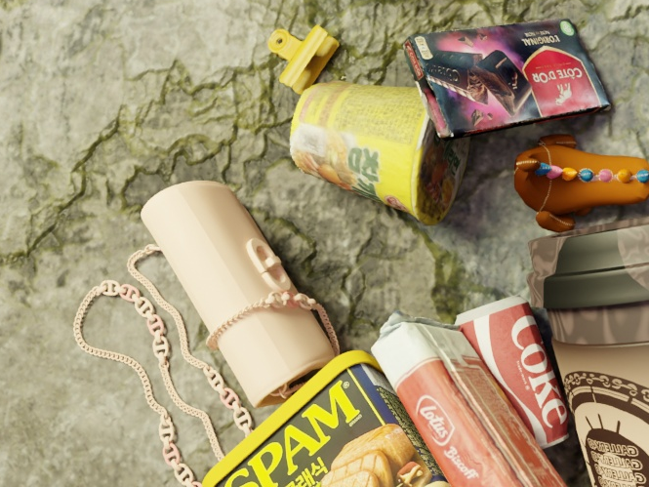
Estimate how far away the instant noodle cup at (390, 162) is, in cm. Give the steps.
Edges: (296, 103), (463, 175)
Physical size ≈ 12.8 cm
Size in the image = √((463 - 296)² + (175 - 103)²) = 182 px
Focal length ≈ 900 px
Distance = focal length × physical size / size in the image = 900 × 12.8 / 182 = 63.3 cm
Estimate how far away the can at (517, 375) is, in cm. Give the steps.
Edges: (476, 307), (567, 438)
Physical size ≈ 10.7 cm
Size in the image = √((567 - 476)² + (438 - 307)²) = 160 px
Distance = focal length × physical size / size in the image = 900 × 10.7 / 160 = 60.2 cm
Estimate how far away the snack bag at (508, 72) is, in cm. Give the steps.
Edges: (419, 91), (591, 59)
Physical size ≈ 11.9 cm
Size in the image = √((591 - 419)² + (91 - 59)²) = 175 px
Distance = focal length × physical size / size in the image = 900 × 11.9 / 175 = 61.2 cm
